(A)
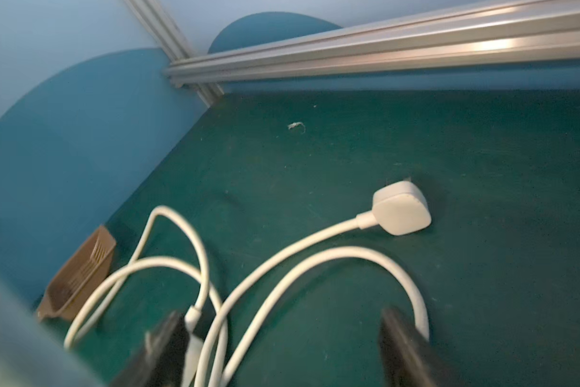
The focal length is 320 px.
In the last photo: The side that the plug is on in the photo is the right.
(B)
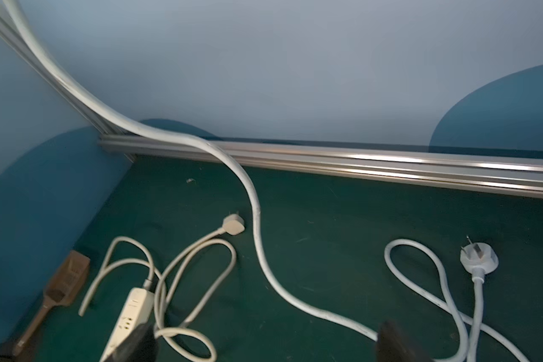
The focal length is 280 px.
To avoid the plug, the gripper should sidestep left.
